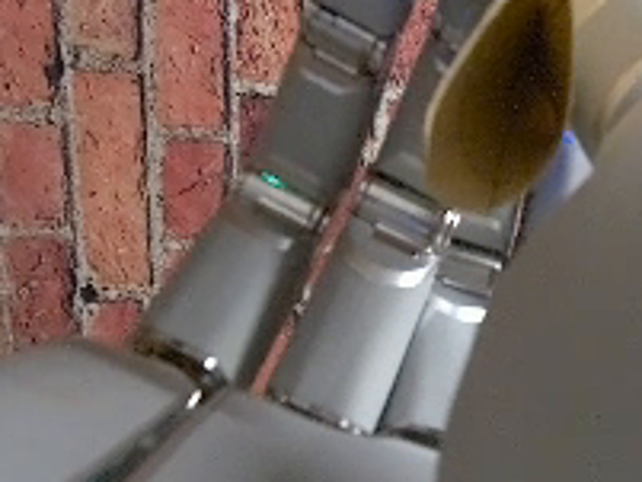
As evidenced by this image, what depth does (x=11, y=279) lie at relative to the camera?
737mm

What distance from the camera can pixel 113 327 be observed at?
0.741 meters

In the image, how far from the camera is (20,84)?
27.59 inches

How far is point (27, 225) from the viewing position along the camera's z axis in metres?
0.725
